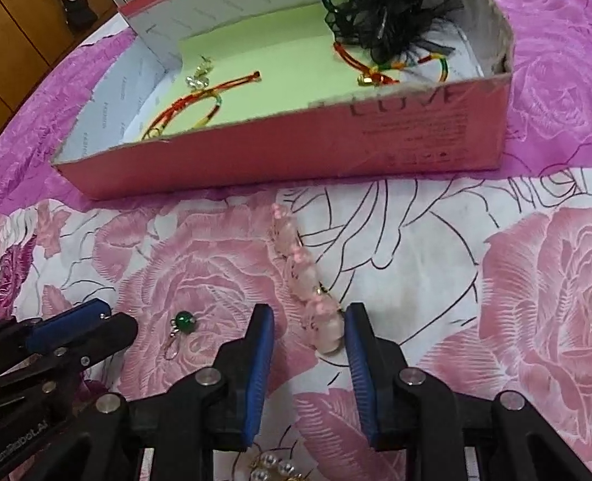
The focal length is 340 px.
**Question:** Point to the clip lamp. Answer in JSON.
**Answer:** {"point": null}

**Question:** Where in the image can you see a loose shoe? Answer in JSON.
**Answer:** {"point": null}

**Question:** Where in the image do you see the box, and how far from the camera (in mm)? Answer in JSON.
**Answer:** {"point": [415, 144], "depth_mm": 125}

